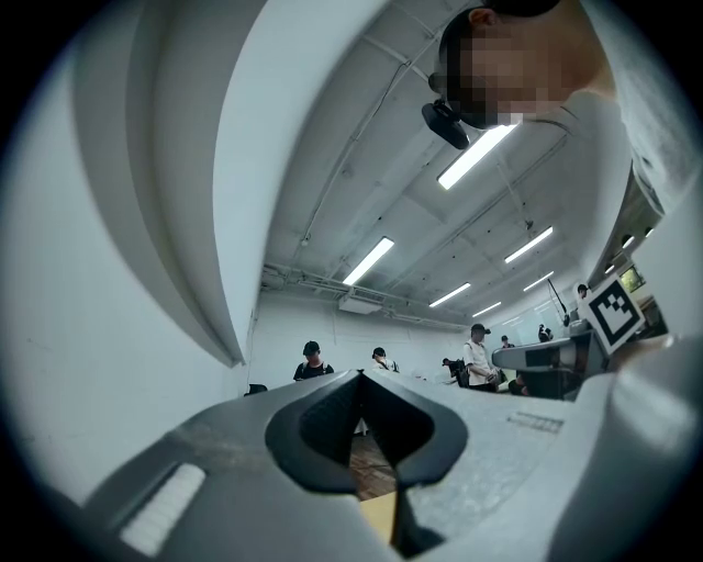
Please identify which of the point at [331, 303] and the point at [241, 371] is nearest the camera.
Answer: point at [241, 371]
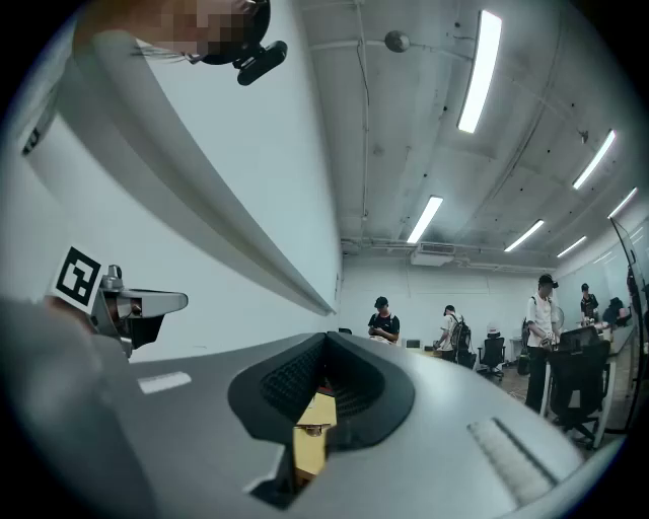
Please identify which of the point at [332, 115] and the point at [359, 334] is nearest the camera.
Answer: point at [332, 115]
